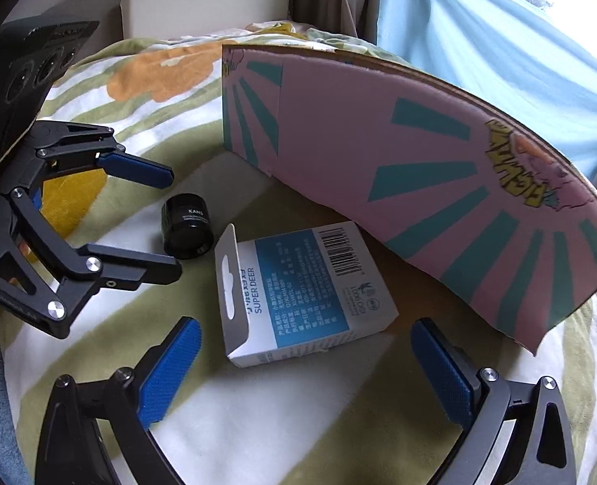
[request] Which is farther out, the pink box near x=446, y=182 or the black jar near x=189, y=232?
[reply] the black jar
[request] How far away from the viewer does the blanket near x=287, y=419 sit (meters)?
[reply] around 0.101 meters
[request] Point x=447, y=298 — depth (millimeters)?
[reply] around 135 millimeters
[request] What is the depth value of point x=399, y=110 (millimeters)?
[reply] around 102 millimeters
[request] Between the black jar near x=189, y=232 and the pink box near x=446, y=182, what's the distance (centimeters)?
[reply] around 14.8 centimeters
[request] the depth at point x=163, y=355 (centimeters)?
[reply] around 7.8 centimeters
